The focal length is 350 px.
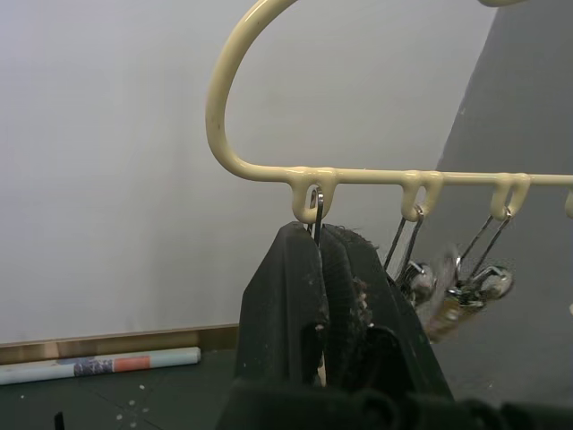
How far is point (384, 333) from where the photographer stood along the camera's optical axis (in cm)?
6.3

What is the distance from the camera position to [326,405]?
0.160 ft

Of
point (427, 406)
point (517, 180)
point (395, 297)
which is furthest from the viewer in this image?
point (517, 180)

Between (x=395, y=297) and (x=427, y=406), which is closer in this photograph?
(x=427, y=406)

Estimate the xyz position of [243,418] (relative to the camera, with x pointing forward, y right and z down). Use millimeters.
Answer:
(46, -6, 27)

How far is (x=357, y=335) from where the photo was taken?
6.4 centimetres

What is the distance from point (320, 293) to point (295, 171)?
0.156ft

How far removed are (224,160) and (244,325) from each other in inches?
2.16

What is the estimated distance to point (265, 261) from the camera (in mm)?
80

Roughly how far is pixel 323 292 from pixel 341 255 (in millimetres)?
12

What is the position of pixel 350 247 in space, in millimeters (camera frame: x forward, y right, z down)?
(80, 14, 8)

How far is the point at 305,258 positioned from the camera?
2.94 inches

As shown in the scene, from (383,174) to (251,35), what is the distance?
0.06 metres

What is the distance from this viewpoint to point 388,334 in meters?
0.06

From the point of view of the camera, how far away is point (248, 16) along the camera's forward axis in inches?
3.59

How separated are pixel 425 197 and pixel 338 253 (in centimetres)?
7.4

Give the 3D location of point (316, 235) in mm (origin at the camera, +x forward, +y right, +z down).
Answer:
(97, 8, 7)

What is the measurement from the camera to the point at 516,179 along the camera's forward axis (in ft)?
0.53

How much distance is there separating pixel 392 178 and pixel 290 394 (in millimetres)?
96

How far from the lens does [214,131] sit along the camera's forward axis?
104 millimetres

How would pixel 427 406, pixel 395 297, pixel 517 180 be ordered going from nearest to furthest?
pixel 427 406 < pixel 395 297 < pixel 517 180
